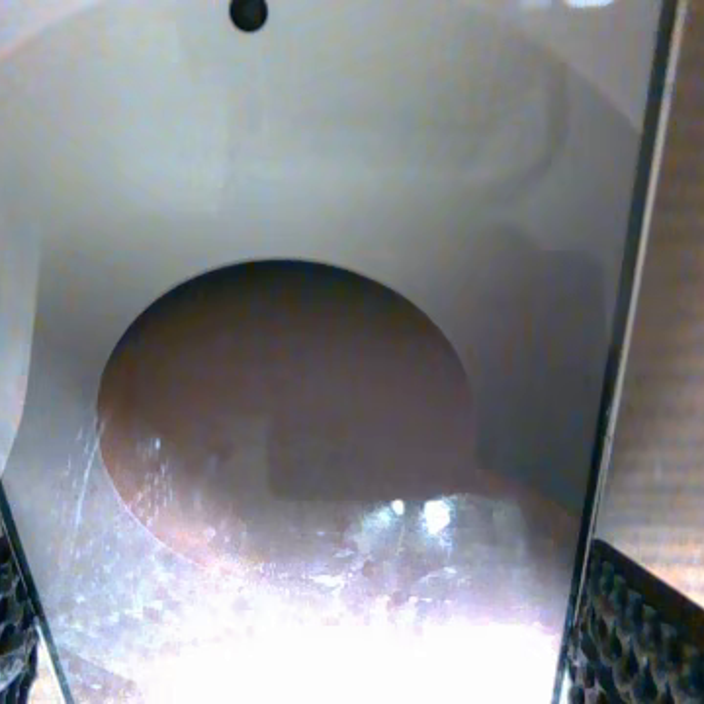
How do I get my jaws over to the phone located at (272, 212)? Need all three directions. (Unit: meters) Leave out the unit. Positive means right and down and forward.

[0.00, -0.05, 0.00]

